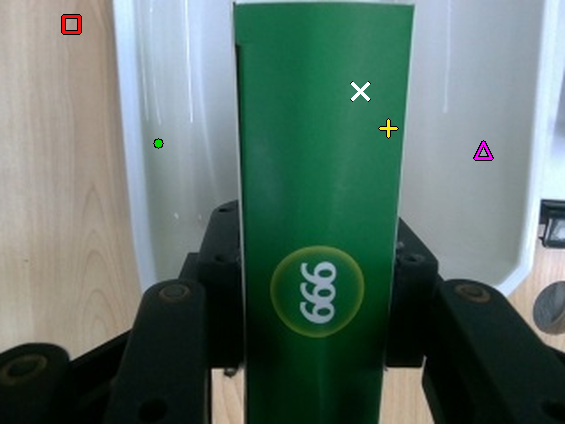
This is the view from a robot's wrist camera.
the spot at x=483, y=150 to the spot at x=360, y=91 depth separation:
240 mm
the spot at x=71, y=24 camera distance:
245 mm
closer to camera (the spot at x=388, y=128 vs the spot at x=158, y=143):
the spot at x=388, y=128
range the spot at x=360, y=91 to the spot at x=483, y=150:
281 mm
